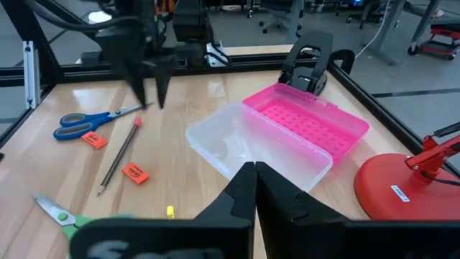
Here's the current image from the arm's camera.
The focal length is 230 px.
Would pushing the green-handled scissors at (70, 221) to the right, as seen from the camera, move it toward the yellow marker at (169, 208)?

Yes.

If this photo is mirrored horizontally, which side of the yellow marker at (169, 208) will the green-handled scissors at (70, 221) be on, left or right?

Right.

